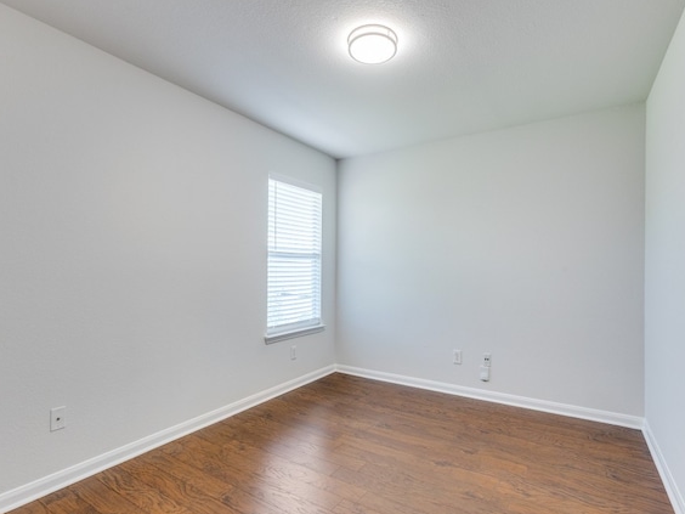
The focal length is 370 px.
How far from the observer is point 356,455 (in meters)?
2.36

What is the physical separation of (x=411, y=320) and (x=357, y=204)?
1.41 m

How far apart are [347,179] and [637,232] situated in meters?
2.75

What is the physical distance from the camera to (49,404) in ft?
6.61

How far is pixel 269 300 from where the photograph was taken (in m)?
3.43

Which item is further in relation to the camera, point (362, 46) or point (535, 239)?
point (535, 239)

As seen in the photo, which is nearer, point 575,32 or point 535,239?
point 575,32

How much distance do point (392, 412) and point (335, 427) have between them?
0.55 meters

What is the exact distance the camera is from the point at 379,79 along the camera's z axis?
251 cm

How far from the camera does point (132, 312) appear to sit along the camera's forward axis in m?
2.40

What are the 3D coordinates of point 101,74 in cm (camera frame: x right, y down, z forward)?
(-143, -108, 229)

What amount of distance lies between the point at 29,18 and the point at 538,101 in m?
3.18

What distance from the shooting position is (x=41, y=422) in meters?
1.99

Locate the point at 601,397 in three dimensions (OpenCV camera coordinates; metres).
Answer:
(2.06, 1.12, 2.81)

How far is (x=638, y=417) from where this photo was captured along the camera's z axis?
2.68 meters

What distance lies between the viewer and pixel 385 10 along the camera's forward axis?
186 cm

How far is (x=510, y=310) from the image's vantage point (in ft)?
10.6

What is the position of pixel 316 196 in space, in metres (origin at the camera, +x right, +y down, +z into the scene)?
(-0.28, -0.65, 4.04)

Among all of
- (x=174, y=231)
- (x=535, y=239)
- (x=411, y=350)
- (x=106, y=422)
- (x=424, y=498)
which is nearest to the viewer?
(x=424, y=498)

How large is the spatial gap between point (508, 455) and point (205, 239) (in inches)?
103

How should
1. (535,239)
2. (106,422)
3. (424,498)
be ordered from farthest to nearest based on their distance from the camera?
(535,239) → (106,422) → (424,498)

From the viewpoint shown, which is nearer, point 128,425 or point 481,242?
point 128,425

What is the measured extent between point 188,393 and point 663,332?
315 cm
